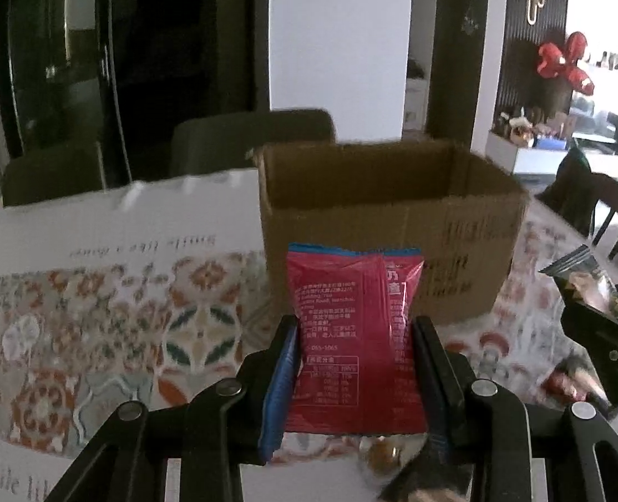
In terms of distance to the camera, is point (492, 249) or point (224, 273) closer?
point (492, 249)

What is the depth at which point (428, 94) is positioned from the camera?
3205mm

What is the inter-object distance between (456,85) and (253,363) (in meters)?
3.347

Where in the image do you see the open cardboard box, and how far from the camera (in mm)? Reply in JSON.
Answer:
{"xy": [388, 222], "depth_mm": 239}

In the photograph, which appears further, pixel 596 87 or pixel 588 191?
pixel 596 87

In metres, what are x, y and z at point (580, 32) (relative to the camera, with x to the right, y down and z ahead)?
(2.147, -1.800, 1.671)

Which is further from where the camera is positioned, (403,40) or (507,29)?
(507,29)

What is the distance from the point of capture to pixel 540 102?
2.114m

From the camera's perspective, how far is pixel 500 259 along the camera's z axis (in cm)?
28.2

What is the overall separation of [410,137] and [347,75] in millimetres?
2301

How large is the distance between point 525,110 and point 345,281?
112.35 inches

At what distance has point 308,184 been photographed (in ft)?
1.206

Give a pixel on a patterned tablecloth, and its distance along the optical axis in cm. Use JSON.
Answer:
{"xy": [82, 316], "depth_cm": 35.6}

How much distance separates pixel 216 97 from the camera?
4.724ft

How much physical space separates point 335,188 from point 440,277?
0.511ft

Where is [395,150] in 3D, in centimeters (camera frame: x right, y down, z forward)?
(9.4, -11.2, 35.6)

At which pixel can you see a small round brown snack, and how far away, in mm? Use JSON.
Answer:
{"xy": [382, 457], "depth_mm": 213}

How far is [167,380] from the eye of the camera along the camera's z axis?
29.0 cm

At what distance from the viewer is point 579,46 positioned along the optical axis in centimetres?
172.9

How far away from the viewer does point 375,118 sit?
141.9cm

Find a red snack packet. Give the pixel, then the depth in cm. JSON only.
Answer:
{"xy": [354, 333], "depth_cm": 10.6}

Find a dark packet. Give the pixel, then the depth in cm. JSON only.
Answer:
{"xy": [432, 493], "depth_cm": 18.5}
